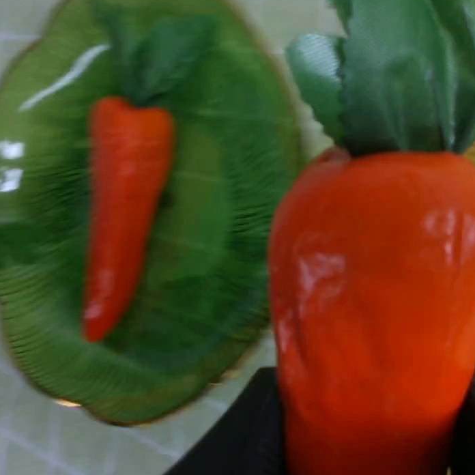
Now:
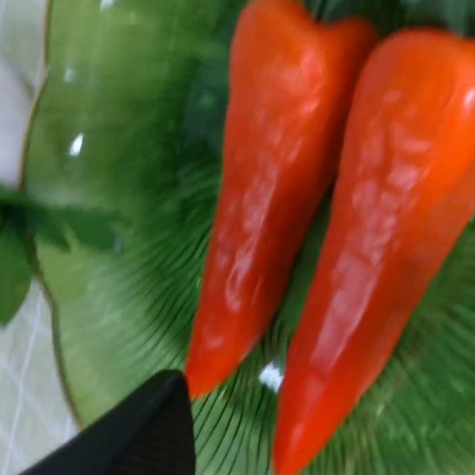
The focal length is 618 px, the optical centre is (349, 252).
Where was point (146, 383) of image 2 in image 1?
on the gripper
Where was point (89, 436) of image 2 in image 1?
on the gripper
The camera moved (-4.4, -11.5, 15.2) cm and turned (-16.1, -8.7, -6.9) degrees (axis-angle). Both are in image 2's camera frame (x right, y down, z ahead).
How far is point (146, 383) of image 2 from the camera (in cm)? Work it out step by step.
Same point in image 1: it moves with the camera, so can't triangulate
Depth ≈ 10.9 cm
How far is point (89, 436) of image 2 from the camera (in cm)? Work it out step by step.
Same point in image 1: it moves with the camera, so can't triangulate
Depth ≈ 9.1 cm
